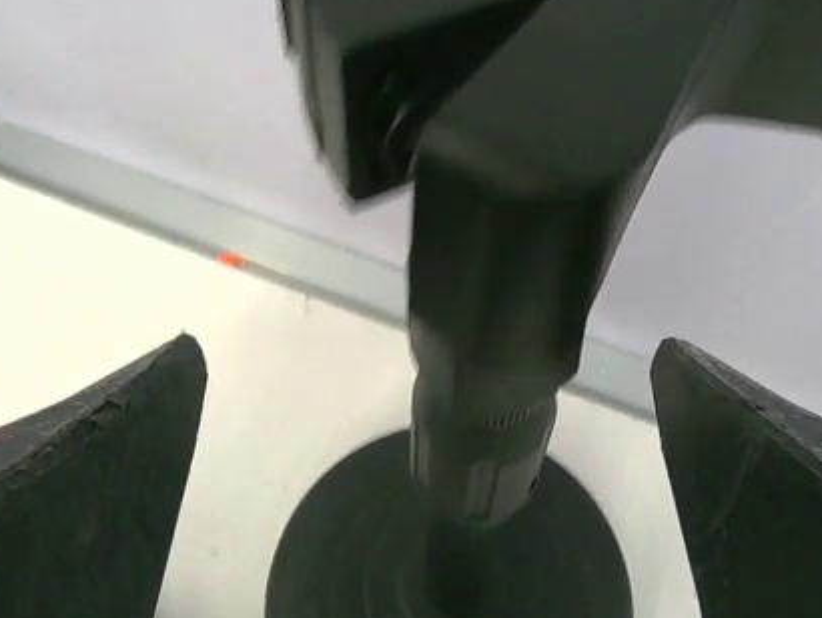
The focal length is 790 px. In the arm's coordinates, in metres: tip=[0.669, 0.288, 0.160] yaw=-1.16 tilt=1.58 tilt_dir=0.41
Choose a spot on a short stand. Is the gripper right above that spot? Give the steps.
Short stand: at (403, 616)
Where the gripper would land: (419, 552)
Gap right in the image ≈ -0.004 m
Gap up in the image ≈ -0.017 m
Image right, in the arm's axes = (cos(yaw), sin(yaw)) = (cos(-1.16), sin(-1.16)) = (0.399, -0.917)
Image up, in the arm's axes = (-sin(yaw), cos(yaw)) = (0.917, 0.399)
Move = gap right * image right + gap up * image up = -0.004 * (0.399, -0.917) + (-0.017) * (0.917, 0.399) = (-0.017, -0.003) m
Goal = tip + move = (0.669, 0.288) + (-0.017, -0.003) = (0.652, 0.285) m
Distance to move = sqrt((-0.017)^2 + (-0.003)^2) = 0.017 m
Lined up (within 0.02 m)? 0.017 < 0.02, so yes
